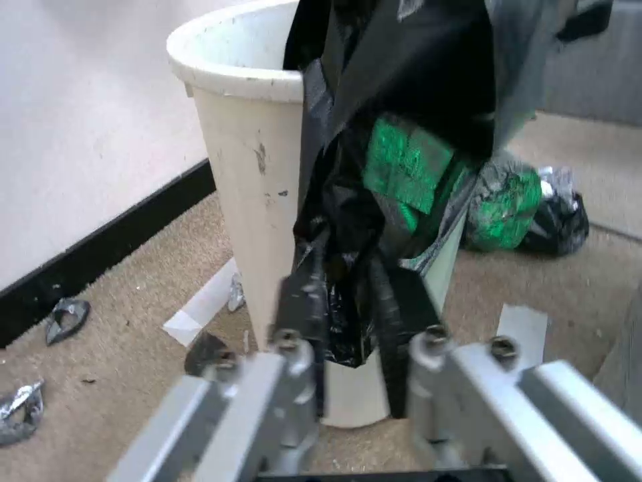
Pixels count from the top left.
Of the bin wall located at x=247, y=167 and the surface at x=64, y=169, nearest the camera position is the bin wall located at x=247, y=167.
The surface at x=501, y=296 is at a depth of 43.7 centimeters.
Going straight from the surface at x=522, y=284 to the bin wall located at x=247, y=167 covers 41.6 centimeters.
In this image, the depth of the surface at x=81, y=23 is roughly 41.6 centimeters.
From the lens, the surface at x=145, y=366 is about 39.7 centimeters away.
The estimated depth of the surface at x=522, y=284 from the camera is 45.1 centimeters.
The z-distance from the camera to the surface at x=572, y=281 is 45.2 centimeters.
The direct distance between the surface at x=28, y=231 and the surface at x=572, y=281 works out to 73.0 centimeters.
